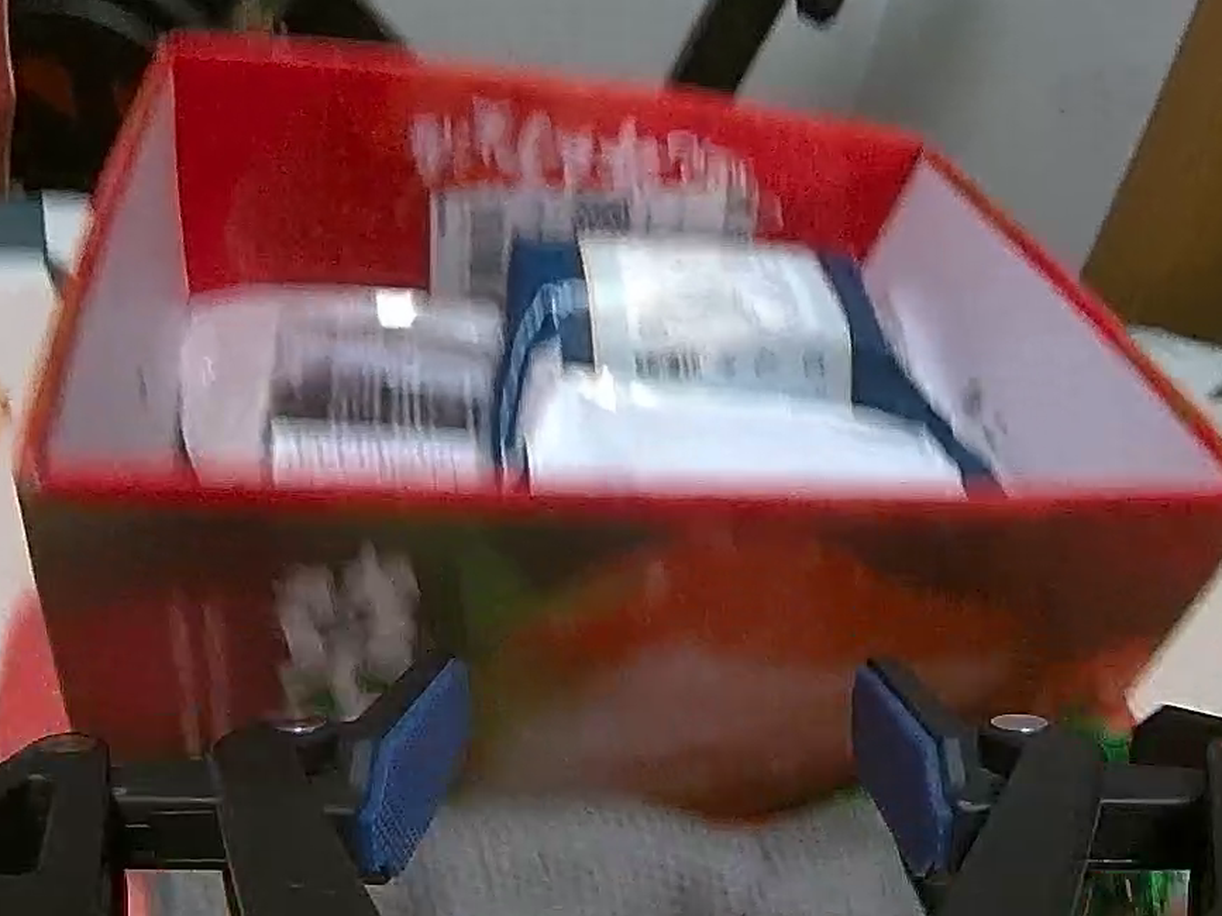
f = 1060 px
How long is the white label located at (702, 312) please? Round it. Use a full sentence. The true length of the white label located at (702, 312), not its pixel size, is 4 in.
Tell me the distance from the viewpoint to the white label located at (702, 312). Round it. Use a full sentence. The white label located at (702, 312) has a depth from the camera of 14 in.
Please give distance of the red cardboard box located at (663, 648) from the white label located at (702, 312). Round it. Use a full sentence. distance from the red cardboard box located at (663, 648) to the white label located at (702, 312) is roughly 7 in
